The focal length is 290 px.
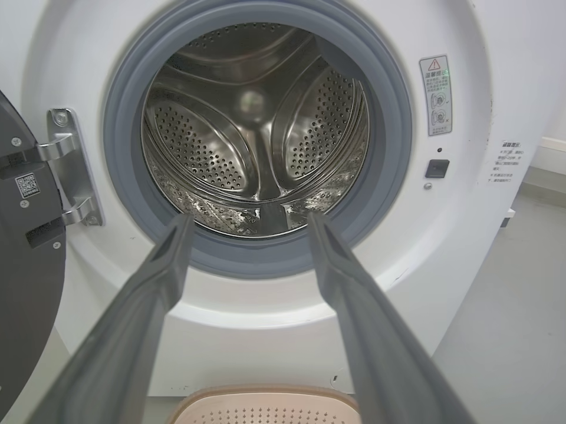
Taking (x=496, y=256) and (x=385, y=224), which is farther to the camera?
(x=496, y=256)

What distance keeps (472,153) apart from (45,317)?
0.496 metres

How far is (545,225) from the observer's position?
1.193m

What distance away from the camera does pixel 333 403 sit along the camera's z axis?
43.8cm

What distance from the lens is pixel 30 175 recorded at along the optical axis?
9.38 inches

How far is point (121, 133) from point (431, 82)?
0.320 meters

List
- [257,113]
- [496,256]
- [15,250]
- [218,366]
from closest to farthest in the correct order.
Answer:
[15,250] → [218,366] → [257,113] → [496,256]

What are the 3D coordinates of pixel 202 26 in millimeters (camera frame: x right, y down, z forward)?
(-72, -167, 246)

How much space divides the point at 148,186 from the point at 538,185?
1.681m

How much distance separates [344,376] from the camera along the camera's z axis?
1.699 ft

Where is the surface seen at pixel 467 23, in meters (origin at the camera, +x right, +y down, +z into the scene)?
(0.163, -0.167, 0.258)

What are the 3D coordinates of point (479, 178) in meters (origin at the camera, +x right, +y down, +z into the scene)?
(0.215, -0.038, 0.333)

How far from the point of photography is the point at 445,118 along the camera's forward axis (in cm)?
31.5

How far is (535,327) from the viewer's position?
75.8cm

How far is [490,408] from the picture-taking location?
57.6 centimetres

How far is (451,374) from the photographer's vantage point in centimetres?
61.2

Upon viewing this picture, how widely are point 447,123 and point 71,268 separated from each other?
1.562ft

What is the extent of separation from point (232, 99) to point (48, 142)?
430 mm

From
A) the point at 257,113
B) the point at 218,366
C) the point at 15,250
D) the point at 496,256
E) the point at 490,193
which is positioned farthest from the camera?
the point at 496,256

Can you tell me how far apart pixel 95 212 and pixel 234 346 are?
0.285 m

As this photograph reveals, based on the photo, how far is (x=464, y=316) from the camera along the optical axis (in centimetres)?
77.1

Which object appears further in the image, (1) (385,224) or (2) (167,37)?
(1) (385,224)

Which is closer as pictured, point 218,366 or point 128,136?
point 128,136
